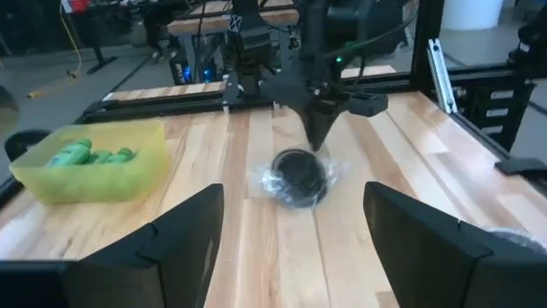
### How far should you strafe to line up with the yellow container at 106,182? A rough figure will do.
left by 0.23 m

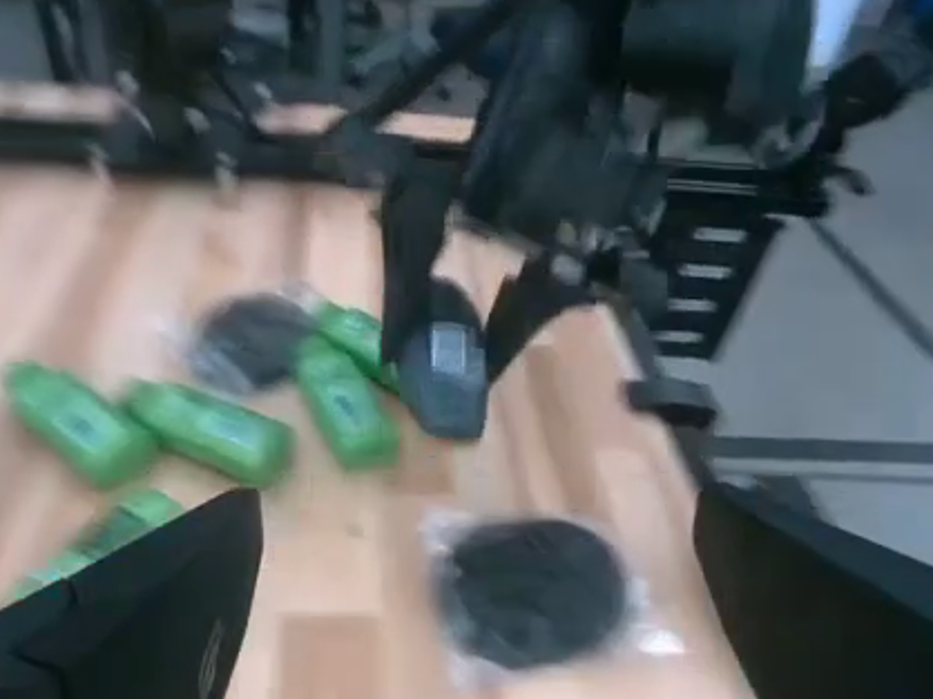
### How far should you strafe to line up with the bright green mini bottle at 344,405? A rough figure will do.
left by 0.06 m

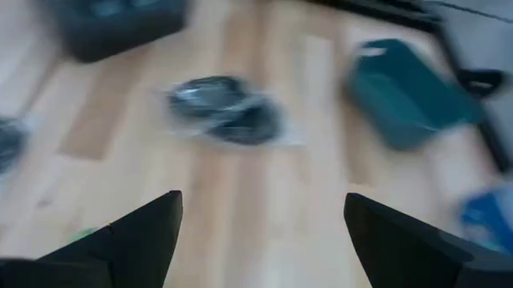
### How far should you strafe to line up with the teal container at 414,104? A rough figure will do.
right by 0.25 m

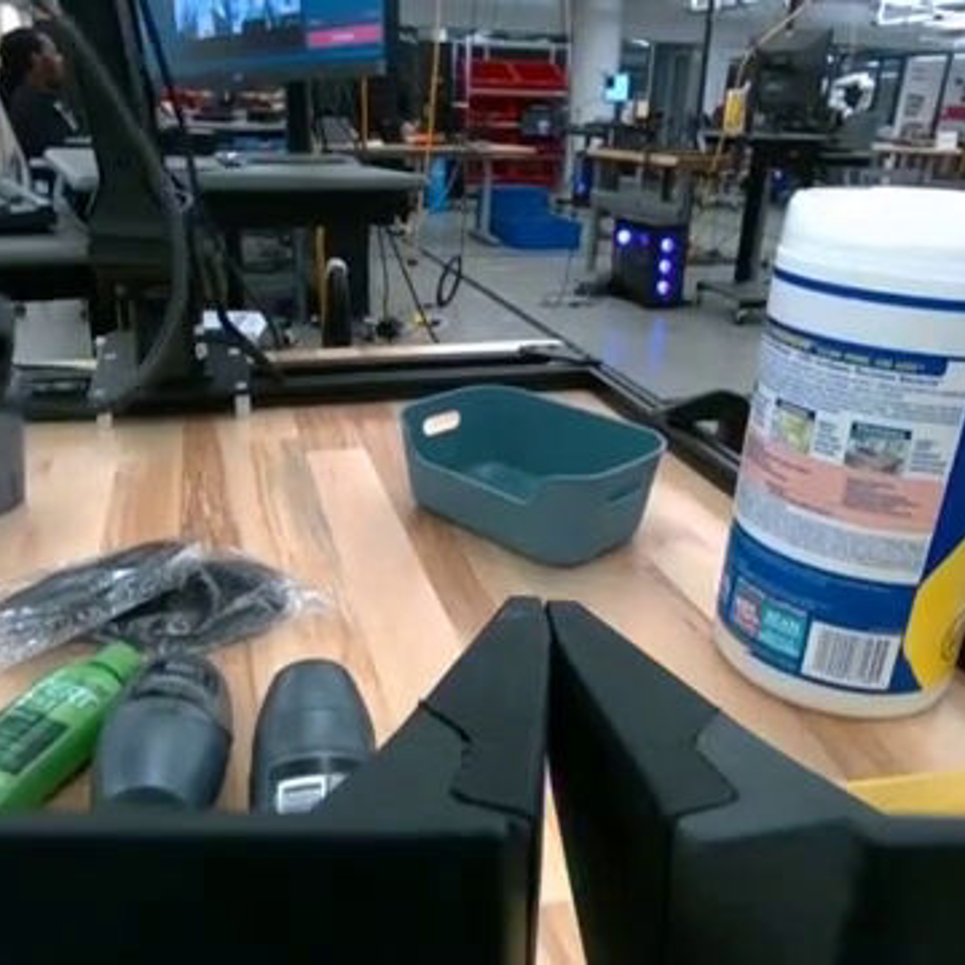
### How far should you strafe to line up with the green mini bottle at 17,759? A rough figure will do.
left by 0.17 m

